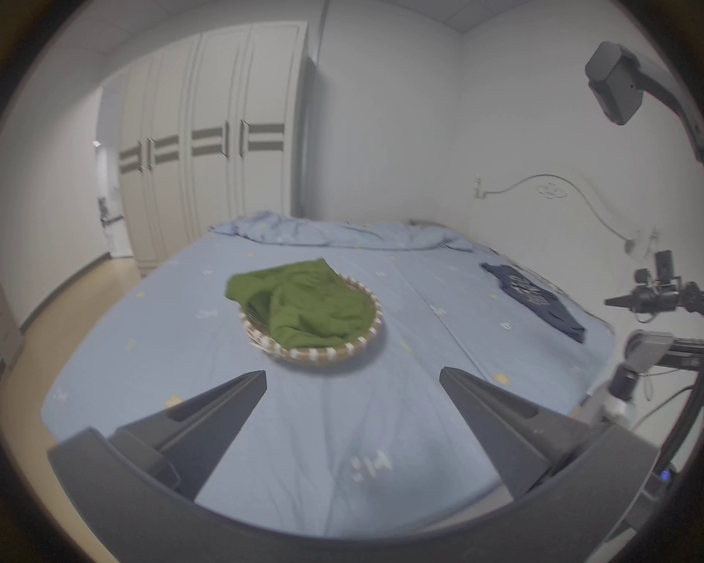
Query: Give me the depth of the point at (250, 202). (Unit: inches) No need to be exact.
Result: approximately 47 in
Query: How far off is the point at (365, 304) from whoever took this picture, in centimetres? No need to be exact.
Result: approximately 40 cm
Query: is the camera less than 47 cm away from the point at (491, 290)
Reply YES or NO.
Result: NO
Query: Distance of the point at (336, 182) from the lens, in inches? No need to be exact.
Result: approximately 66 in
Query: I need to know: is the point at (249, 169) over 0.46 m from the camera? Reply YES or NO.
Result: YES
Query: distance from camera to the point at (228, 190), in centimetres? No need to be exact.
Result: approximately 112 cm
